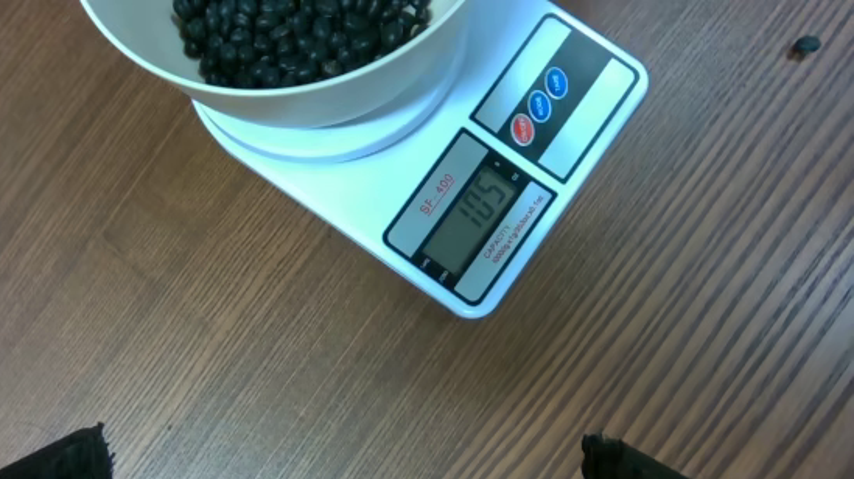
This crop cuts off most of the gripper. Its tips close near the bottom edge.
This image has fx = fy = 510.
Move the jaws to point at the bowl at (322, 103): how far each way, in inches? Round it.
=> Left: 0 inches, up: 2 inches.
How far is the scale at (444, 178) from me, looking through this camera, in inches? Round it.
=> 9 inches.
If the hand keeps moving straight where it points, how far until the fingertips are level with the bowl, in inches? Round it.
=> 5 inches.
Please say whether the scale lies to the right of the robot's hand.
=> Yes.
